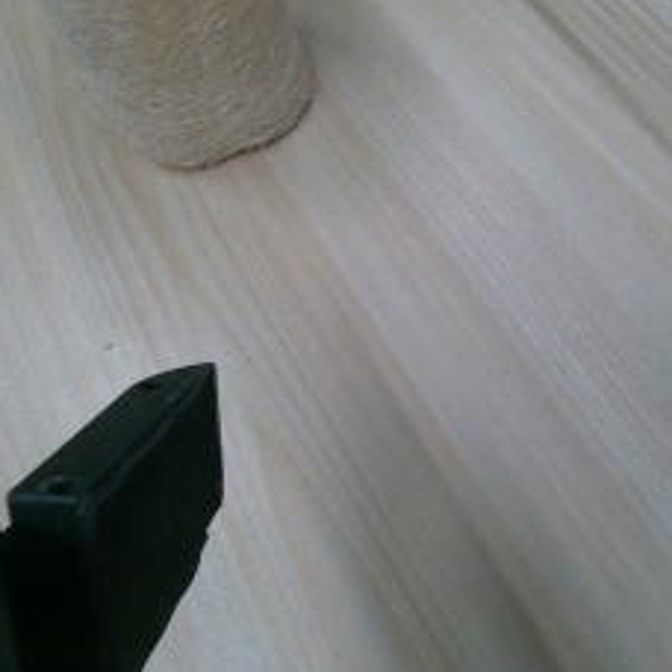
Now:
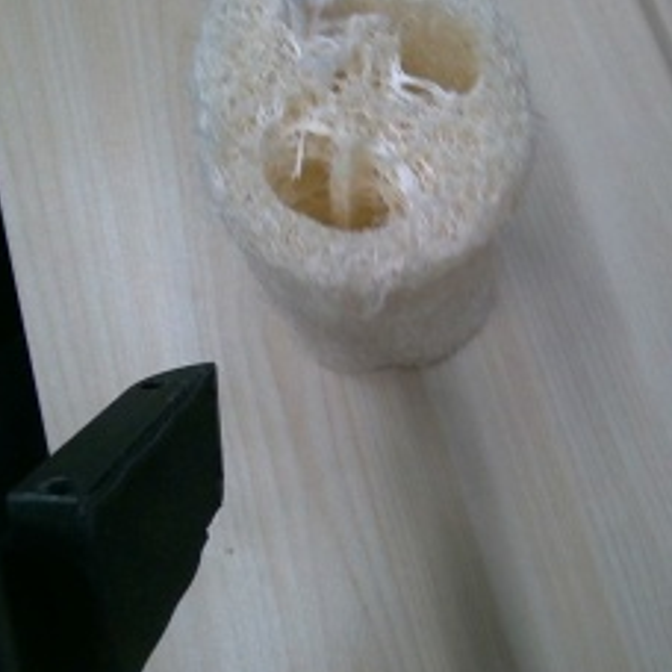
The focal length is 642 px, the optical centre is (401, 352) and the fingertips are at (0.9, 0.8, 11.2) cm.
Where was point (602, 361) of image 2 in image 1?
[425, 108]
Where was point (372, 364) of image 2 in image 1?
[216, 152]
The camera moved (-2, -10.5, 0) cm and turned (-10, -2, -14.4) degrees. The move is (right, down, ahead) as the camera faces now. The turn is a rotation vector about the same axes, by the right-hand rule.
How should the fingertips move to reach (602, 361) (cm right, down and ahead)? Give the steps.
Same point in image 1: (425, 108)
Lens distortion: small
With the camera's turn undone = (425, 108) rotated by (10, 2, 14.4) degrees = (531, -12)
Shift in y = -12 - 361 = -373 px
Pixels from centre = -12 - 352 = -364 px
Depth = (focal length * move down - pixels from centre * move ahead) / shift = (642 * (-10.5) - (-364) * 0) / (-373) = (-6741 - 0) / (-373) = -6741 / (-373) = 18.1 cm
Right of the camera = (x - centre x) * depth / focal length = (602 - 401) * 18.1 / 642 = 5.7 cm
Down from the camera = (y - centre y) * depth / focal length = (361 - 352) * 18.1 / 642 = 0.3 cm
Offset = (right, down, depth) - fingertips = (5.7, 0.3, 18.1) - (0.9, 0.8, 11.2) = (4.8, -0.5, 6.9) cm
Between the fingers? no
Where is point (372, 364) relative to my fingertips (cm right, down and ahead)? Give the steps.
Same point in image 1: (216, 152)
Lens distortion: small
With the camera's turn undone = (216, 152) rotated by (10, 2, 14.4) degrees = (300, -17)
Shift in y = -17 - 364 = -381 px
Pixels from centre = -17 - 352 = -369 px
Depth = (focal length * move down - pixels from centre * move ahead) / shift = (642 * (-10.5) - (-369) * 0) / (-381) = (-6741 - 0) / (-381) = -6741 / (-381) = 17.7 cm
Right of the camera = (x - centre x) * depth / focal length = (372 - 401) * 17.7 / 642 = -0.8 cm
Down from the camera = (y - centre y) * depth / focal length = (364 - 352) * 17.7 / 642 = 0.3 cm
Offset = (right, down, depth) - fingertips = (-0.8, 0.3, 17.7) - (0.9, 0.8, 11.2) = (-1.7, -0.5, 6.5) cm
Between the fingers? no
